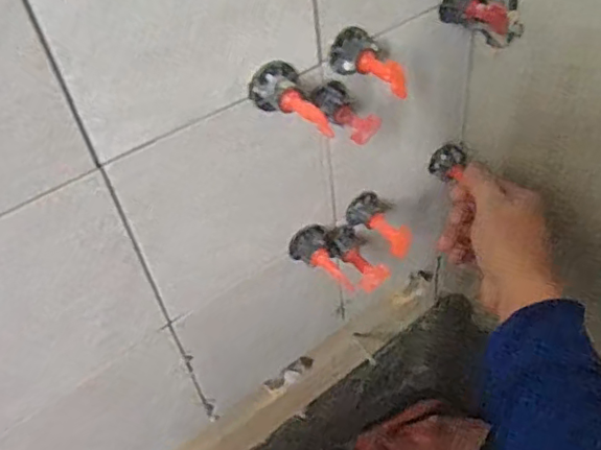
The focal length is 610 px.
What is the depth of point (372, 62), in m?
0.38
